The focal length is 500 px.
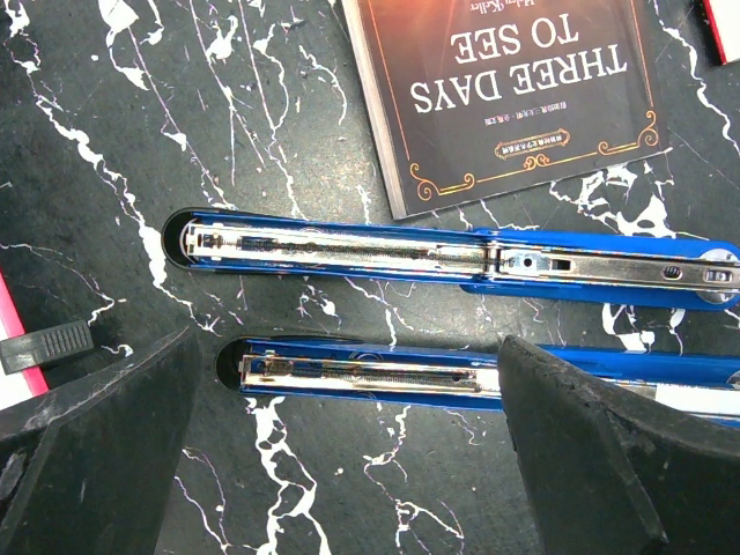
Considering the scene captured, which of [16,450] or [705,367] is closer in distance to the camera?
[16,450]

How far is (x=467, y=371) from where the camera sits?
227 millimetres

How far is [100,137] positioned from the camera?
222mm

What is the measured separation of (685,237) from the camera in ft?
0.871

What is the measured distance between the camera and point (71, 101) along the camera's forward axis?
220 mm

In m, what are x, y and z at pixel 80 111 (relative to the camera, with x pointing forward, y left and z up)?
(0.220, 0.131, 0.075)

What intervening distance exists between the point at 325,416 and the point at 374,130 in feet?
0.454

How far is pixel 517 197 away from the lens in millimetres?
252

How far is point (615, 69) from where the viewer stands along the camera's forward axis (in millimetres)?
245

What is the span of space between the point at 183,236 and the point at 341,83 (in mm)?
102

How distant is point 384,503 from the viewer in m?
0.251

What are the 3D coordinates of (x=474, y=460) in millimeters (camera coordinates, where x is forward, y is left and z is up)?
(257, -54, -94)

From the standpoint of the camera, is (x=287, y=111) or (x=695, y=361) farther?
(x=695, y=361)

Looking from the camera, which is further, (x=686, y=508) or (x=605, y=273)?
(x=605, y=273)

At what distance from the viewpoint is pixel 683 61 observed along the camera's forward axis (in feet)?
0.854

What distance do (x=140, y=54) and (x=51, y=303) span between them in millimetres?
120

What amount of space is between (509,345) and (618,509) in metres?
0.062

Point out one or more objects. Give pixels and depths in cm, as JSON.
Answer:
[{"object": "stapler", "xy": [335, 249], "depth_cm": 21.6}]
